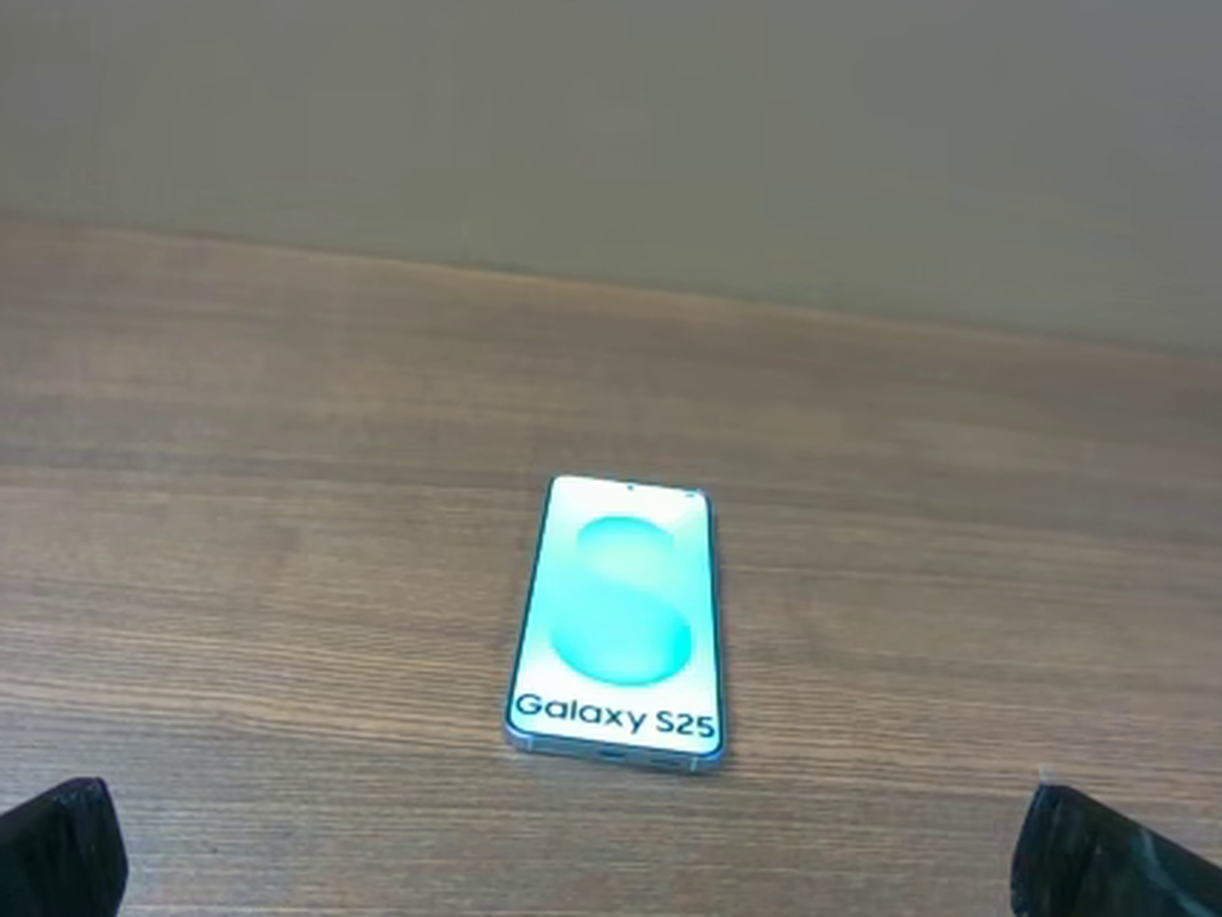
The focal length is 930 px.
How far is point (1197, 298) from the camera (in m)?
0.61
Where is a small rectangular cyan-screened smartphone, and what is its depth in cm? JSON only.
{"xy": [618, 669], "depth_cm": 31.0}
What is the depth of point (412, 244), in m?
0.59
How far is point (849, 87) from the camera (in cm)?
53.6
